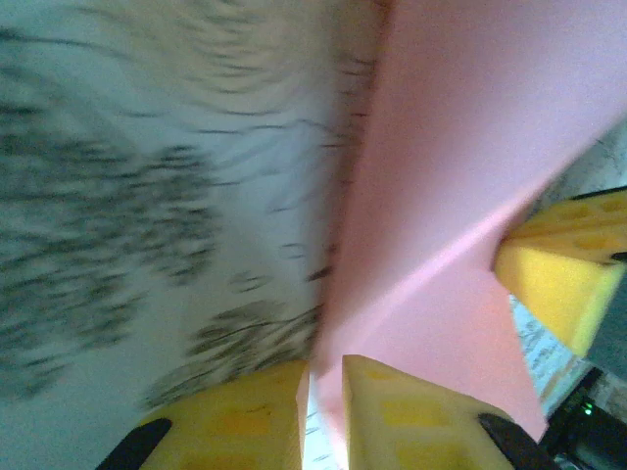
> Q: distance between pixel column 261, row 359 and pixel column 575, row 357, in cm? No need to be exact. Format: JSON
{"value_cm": 35}
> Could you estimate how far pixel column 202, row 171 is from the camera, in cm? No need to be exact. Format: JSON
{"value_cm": 6}
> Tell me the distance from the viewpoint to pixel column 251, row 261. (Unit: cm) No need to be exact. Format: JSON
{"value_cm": 7}
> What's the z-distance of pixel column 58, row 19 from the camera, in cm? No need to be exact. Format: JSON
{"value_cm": 4}
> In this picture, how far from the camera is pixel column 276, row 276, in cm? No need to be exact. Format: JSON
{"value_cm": 8}
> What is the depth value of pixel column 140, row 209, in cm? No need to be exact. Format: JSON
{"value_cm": 6}
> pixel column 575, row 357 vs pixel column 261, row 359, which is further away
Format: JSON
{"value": "pixel column 575, row 357"}
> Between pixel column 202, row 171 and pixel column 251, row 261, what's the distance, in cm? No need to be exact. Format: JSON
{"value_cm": 2}
